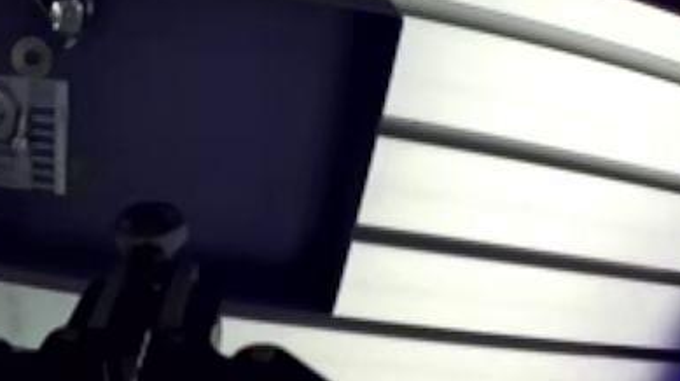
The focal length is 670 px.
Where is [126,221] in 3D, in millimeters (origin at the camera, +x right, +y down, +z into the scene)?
(-54, 8, 164)

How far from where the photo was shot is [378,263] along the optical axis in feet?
0.97

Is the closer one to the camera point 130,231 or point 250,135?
point 130,231

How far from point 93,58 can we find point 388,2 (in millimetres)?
111

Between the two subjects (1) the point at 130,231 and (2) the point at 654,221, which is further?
(2) the point at 654,221

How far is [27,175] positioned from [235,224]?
0.09 metres

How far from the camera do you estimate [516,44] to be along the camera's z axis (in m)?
0.25

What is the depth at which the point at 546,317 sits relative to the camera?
315mm

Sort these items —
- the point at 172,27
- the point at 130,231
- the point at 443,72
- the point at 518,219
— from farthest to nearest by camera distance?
the point at 518,219 → the point at 443,72 → the point at 172,27 → the point at 130,231

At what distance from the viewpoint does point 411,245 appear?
0.965 ft

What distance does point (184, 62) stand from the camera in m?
0.24

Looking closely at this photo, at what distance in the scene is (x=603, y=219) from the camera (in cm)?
29.1

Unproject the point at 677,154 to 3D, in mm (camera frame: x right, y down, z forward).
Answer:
(154, -18, 277)

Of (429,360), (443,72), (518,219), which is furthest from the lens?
(429,360)

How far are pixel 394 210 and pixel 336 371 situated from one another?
0.308 feet

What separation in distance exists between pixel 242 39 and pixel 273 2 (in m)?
0.02

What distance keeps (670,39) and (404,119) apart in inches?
4.73

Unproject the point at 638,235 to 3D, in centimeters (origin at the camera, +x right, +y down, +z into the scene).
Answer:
(14.3, 2.0, 29.7)

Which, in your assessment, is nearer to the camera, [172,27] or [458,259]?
[172,27]

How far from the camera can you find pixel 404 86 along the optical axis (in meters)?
0.26

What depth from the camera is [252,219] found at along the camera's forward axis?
0.897 feet

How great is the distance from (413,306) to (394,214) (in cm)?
5.1

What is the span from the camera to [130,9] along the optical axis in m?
0.23
